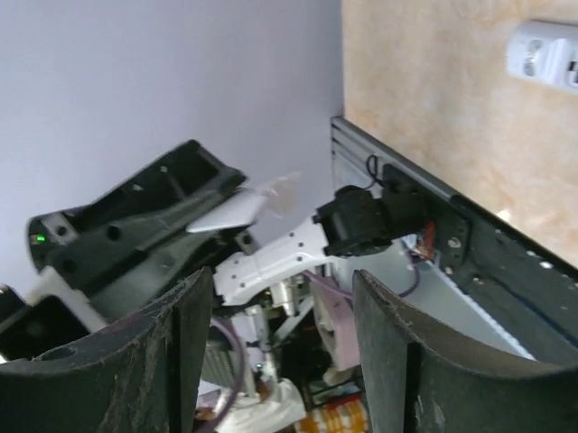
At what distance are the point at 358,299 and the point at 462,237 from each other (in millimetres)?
396

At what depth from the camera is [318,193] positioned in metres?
0.857

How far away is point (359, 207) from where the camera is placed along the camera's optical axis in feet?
1.638

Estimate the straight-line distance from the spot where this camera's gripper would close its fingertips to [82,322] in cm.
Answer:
14.3

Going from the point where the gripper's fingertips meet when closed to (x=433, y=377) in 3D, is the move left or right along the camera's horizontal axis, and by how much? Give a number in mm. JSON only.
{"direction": "right", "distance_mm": 26}

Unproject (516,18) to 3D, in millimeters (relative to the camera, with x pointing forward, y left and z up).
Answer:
(341, -202, 176)

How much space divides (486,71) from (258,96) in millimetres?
414

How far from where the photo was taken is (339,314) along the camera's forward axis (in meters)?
0.943

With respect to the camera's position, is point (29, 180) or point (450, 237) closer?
point (450, 237)

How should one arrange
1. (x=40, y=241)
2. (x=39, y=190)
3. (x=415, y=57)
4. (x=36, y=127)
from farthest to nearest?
(x=39, y=190)
(x=36, y=127)
(x=415, y=57)
(x=40, y=241)

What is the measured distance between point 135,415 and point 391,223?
478 mm

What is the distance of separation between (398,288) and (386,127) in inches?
11.30

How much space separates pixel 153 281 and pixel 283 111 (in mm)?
590

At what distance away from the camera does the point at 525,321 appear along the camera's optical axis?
415 mm

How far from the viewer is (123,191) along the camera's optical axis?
0.719 ft

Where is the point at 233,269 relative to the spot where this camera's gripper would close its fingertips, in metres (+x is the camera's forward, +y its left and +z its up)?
(0.426, 0.079, -0.056)

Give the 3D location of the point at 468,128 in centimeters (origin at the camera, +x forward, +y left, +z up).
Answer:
(43.4, -20.1, 9.9)

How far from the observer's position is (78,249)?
0.198 metres

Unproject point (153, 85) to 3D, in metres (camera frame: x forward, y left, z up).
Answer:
(0.640, 0.222, 0.215)

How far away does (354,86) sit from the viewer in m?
0.665

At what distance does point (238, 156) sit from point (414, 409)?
27.78 inches

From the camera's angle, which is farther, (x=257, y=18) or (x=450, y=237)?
(x=257, y=18)

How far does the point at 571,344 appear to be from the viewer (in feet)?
1.200

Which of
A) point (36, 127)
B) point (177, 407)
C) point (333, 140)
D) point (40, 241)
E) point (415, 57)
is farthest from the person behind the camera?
point (333, 140)

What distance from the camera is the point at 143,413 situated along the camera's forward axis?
0.073m

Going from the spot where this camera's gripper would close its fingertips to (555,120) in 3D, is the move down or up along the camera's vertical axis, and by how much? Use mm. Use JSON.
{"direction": "up", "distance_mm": 104}

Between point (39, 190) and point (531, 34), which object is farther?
point (39, 190)
